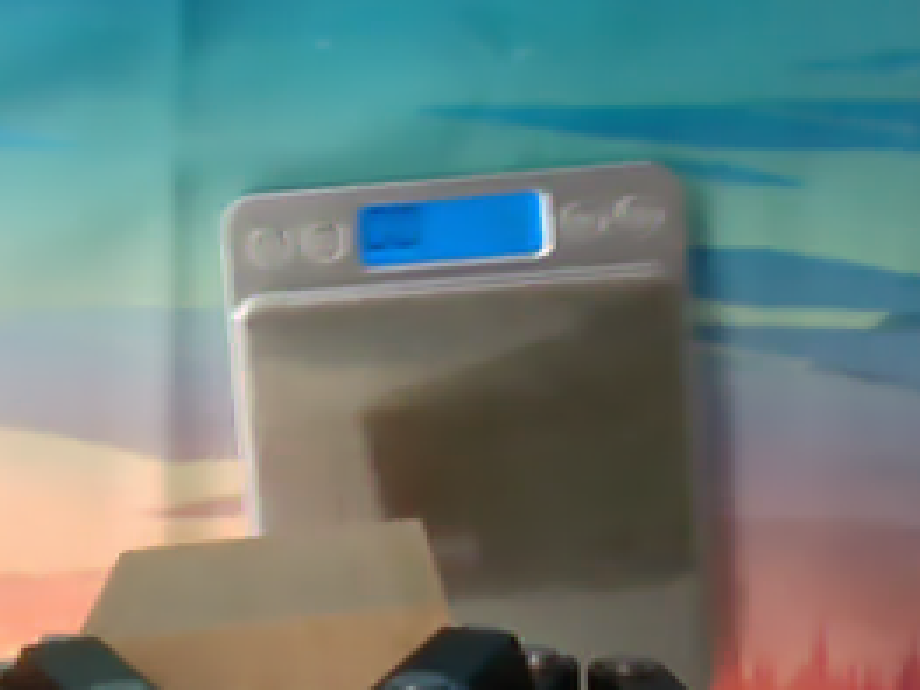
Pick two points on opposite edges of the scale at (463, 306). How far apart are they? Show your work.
Physical size ≈ 10.3 cm
Edge pixels: (244, 460), (693, 423)
Apparent size = √((693 − 244)² + (460 − 423)²) = 451 px
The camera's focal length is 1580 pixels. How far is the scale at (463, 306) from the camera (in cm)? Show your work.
Distance from the camera = focal length × physical size / apparent size = 1580 × 10.3 / 451 = 36.1 cm
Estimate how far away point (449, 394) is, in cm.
36.2
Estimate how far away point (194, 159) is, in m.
0.37
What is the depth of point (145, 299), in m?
0.37
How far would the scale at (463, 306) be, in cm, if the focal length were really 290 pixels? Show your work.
Distance from the camera = focal length × physical size / apparent size = 290 × 10.3 / 451 = 6.6 cm
